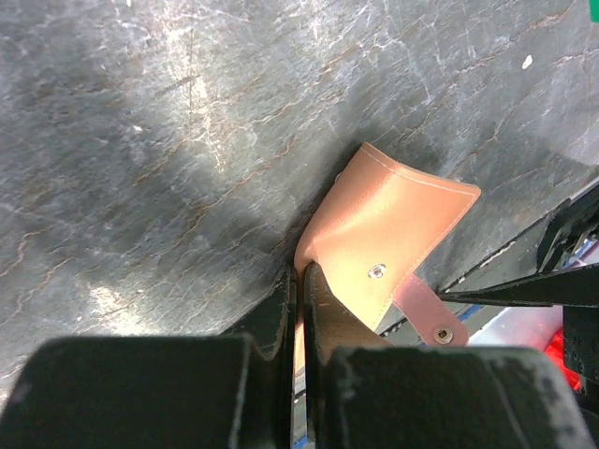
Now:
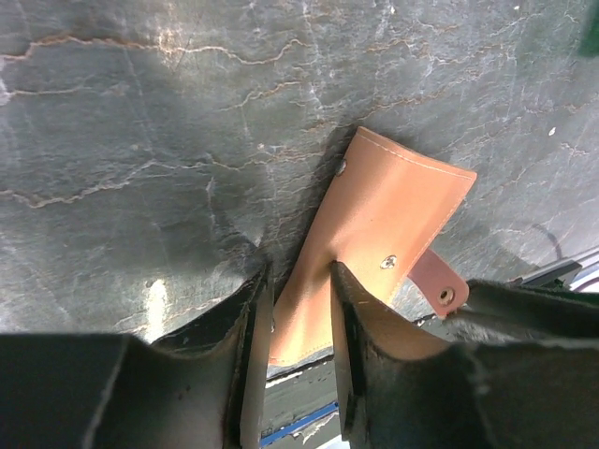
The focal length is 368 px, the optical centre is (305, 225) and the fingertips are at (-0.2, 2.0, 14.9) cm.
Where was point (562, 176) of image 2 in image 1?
[578, 89]
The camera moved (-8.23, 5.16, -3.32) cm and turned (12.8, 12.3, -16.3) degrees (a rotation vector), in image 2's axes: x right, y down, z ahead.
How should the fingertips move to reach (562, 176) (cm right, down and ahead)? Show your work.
Match in image 1: (578, 89)
Lens distortion: small
Without the rotation = (578, 89) rotated by (-12.8, -12.3, 16.3) degrees = (477, 245)
Shift in x = 477 - 562 = -85 px
Pixels from centre = 477 - 305 = 172 px
Depth = (focal length · move right - pixels from centre · move ahead) / shift = (368 · (-8.23) - 172 · (-3.32)) / (-85) = (-3028.64 - (-571.04)) / (-85) = -2457.6 / (-85) = 28.9 cm
Right of the camera ≈ 20.5 cm
Down from the camera ≈ -3.9 cm
From the fingertips = (right, down, depth) - fingertips = (20.5, -3.9, 28.9) - (-0.2, 2.0, 14.9) = (20.7, -5.9, 14.0) cm
Would closing now pinch that exact spot? no
